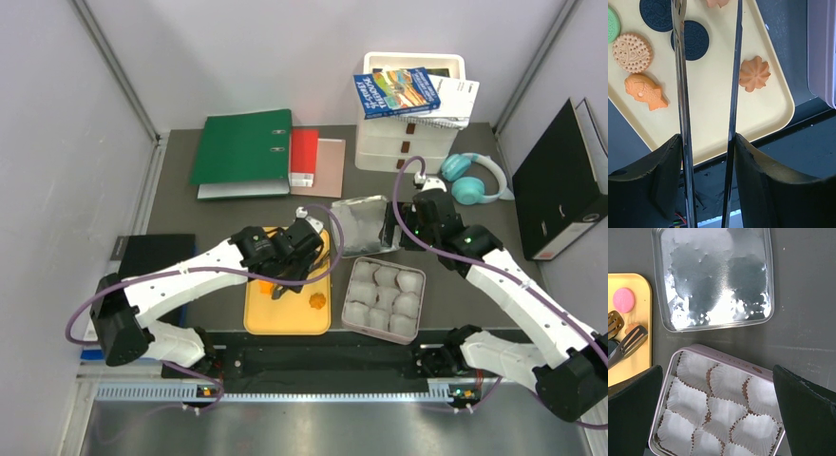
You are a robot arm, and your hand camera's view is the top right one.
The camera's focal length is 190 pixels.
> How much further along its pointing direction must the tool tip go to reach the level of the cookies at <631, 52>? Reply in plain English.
12.3 cm in the pointing direction.
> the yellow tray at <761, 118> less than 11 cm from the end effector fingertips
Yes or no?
No
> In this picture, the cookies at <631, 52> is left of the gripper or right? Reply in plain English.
Left!
